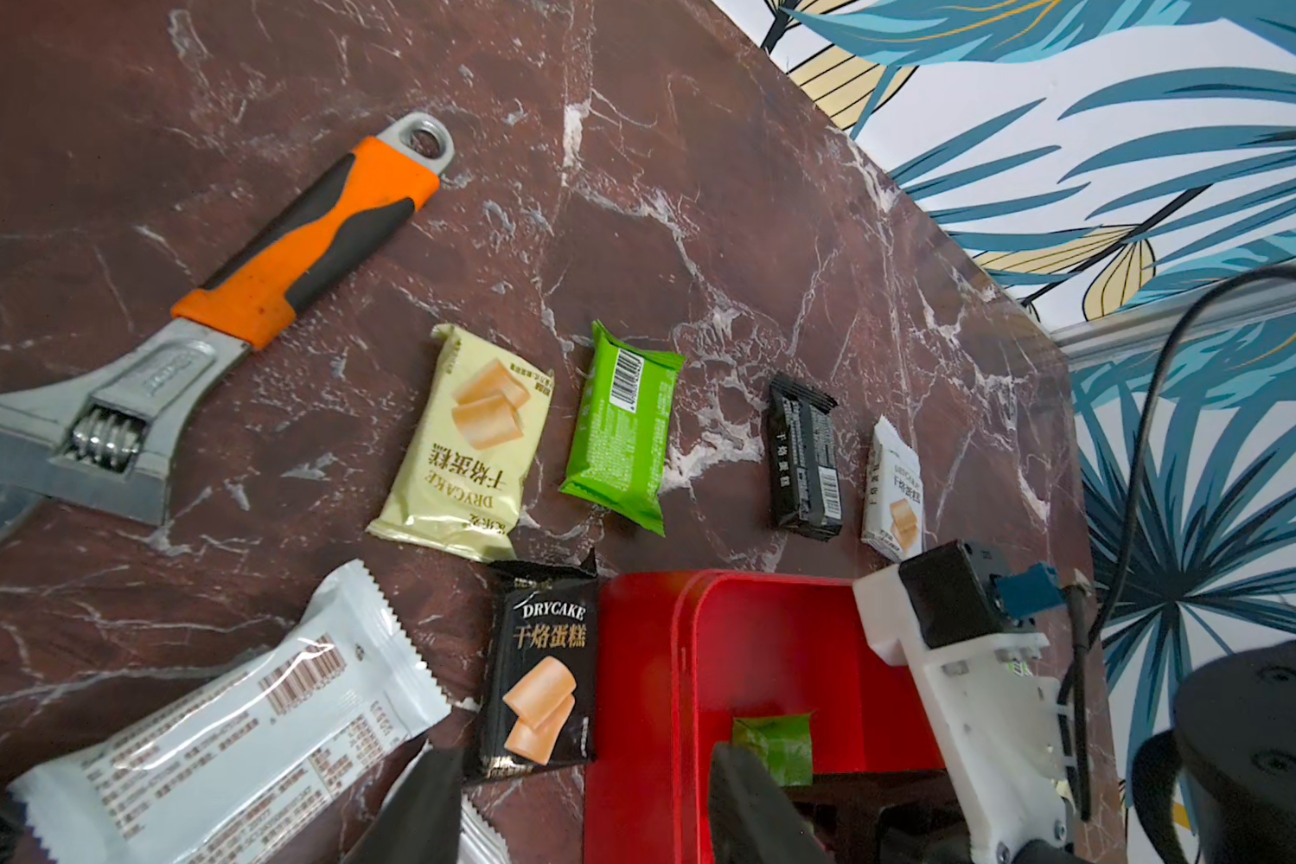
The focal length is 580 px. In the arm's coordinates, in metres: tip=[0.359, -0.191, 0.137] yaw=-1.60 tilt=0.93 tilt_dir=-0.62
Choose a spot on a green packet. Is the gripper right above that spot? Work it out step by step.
Green packet: pixel (616, 462)
Where the gripper would land: (377, 693)
Offset right in the image ≈ 0.093 m
Offset up in the image ≈ 0.079 m
Image right, in the arm's axes = (cos(yaw), sin(yaw)) = (cos(-1.60), sin(-1.60)) = (-0.029, -1.000)
Image up, in the arm's axes = (-sin(yaw), cos(yaw)) = (1.000, -0.029)
Move = offset right × image right + offset up × image up = 0.093 × (-0.029, -1.000) + 0.079 × (1.000, -0.029) = (0.076, -0.095) m
Target = tip + move = (0.359, -0.191) + (0.076, -0.095) = (0.435, -0.286) m
Length of the move = √(0.076² + (-0.095)²) = 0.122 m
Lined up (within 0.02 m)? 0.122 ≥ 0.02, so no
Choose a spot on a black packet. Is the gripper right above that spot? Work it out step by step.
Black packet: pixel (807, 505)
Where the gripper would land: (377, 693)
Offset right in the image ≈ 0.218 m
Offset up in the image ≈ 0.071 m
Image right, in the arm's axes = (cos(yaw), sin(yaw)) = (cos(-1.60), sin(-1.60)) = (-0.029, -1.000)
Image up, in the arm's axes = (-sin(yaw), cos(yaw)) = (1.000, -0.029)
Move = offset right × image right + offset up × image up = 0.218 × (-0.029, -1.000) + 0.071 × (1.000, -0.029) = (0.065, -0.220) m
Target = tip + move = (0.359, -0.191) + (0.065, -0.220) = (0.424, -0.411) m
Length of the move = √(0.065² + (-0.220)²) = 0.229 m
Lined up (within 0.02 m)? 0.229 ≥ 0.02, so no
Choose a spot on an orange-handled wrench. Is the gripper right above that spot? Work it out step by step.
Orange-handled wrench: pixel (380, 181)
Where the gripper would land: (377, 693)
Offset right in the image ≈ -0.013 m
Offset up in the image ≈ 0.163 m
Image right, in the arm's axes = (cos(yaw), sin(yaw)) = (cos(-1.60), sin(-1.60)) = (-0.029, -1.000)
Image up, in the arm's axes = (-sin(yaw), cos(yaw)) = (1.000, -0.029)
Move = offset right × image right + offset up × image up = -0.013 × (-0.029, -1.000) + 0.163 × (1.000, -0.029) = (0.163, 0.008) m
Target = tip + move = (0.359, -0.191) + (0.163, 0.008) = (0.522, -0.183) m
Length of the move = √(0.163² + 0.008²) = 0.163 m
Lined up (within 0.02 m)? 0.163 ≥ 0.02, so no
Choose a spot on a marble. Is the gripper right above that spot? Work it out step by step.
Marble: pixel (46, 105)
Where the gripper would land: (377, 693)
Offset right in the image ≈ -0.105 m
Offset up in the image ≈ 0.156 m
Image right, in the arm's axes = (cos(yaw), sin(yaw)) = (cos(-1.60), sin(-1.60)) = (-0.029, -1.000)
Image up, in the arm's axes = (-sin(yaw), cos(yaw)) = (1.000, -0.029)
Move = offset right × image right + offset up × image up = -0.105 × (-0.029, -1.000) + 0.156 × (1.000, -0.029) = (0.159, 0.100) m
Target = tip + move = (0.359, -0.191) + (0.159, 0.100) = (0.518, -0.091) m
Length of the move = √(0.159² + 0.100²) = 0.188 m
Lined up (within 0.02 m)? 0.188 ≥ 0.02, so no
